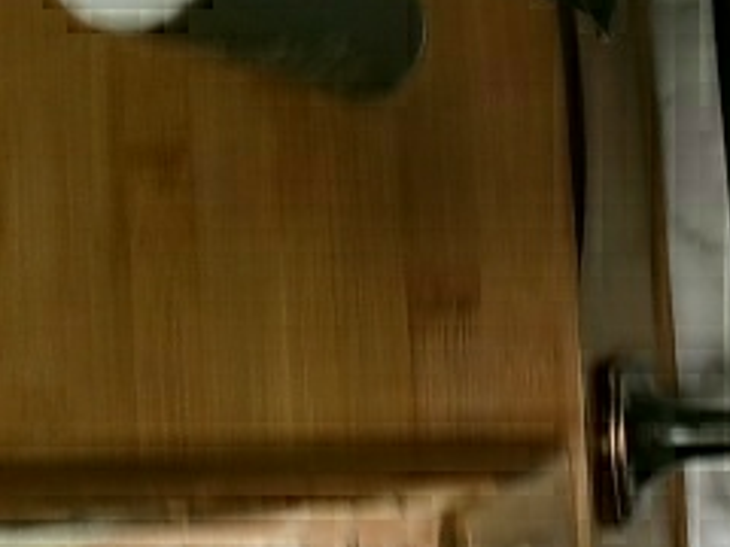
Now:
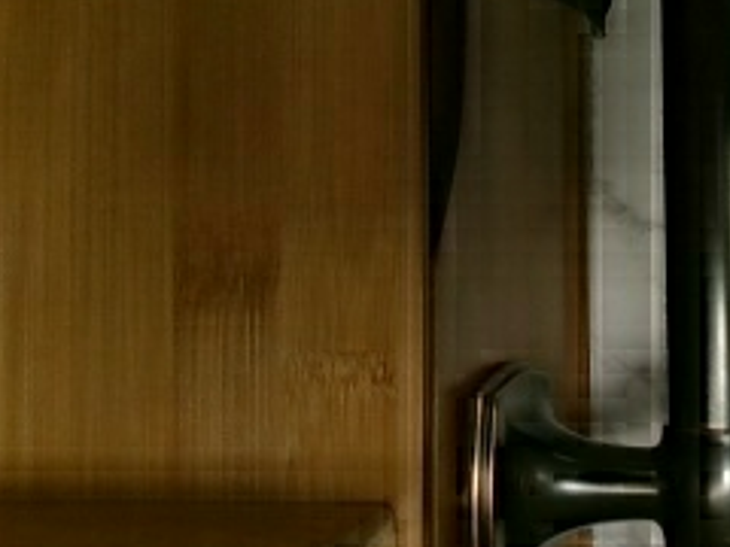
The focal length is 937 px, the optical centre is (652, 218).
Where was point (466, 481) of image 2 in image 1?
[606, 429]
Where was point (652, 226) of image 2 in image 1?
[718, 249]
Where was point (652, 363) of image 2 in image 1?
[724, 359]
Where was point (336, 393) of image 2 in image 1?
[522, 373]
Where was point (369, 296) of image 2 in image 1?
[540, 307]
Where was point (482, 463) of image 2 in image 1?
[616, 417]
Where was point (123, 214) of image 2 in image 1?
[370, 263]
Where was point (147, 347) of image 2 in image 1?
[392, 351]
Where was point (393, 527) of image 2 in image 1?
[567, 458]
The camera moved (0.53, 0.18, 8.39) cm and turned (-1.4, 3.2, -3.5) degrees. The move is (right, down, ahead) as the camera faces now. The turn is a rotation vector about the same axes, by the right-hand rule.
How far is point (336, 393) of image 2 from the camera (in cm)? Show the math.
In image 1: (522, 373)
Lens distortion: small
Without the rotation = (522, 373) rotated by (1.4, -3.2, 3.5) degrees = (460, 341)
Disparity in x = 460 - 336 = 124 px
Pixels from centre = 460 - 652 = -192 px
Depth = (focal length * move right - pixels from centre * move ahead) / disparity = (937 * 0.53 - (-192) * 8.39) / 124 = (496.61 - (-1610.88)) / 124 = 2107.49 / 124 = 17.0 cm
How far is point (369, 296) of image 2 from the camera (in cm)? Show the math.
In image 1: (540, 307)
Lens distortion: small
Without the rotation = (540, 307) rotated by (1.4, -3.2, 3.5) degrees = (482, 276)
Disparity in x = 482 - 369 = 113 px
Pixels from centre = 482 - 652 = -170 px
Depth = (focal length * move right - pixels from centre * move ahead) / disparity = (937 * 0.53 - (-170) * 8.39) / 113 = (496.61 - (-1426.3)) / 113 = 1922.91 / 113 = 17.0 cm
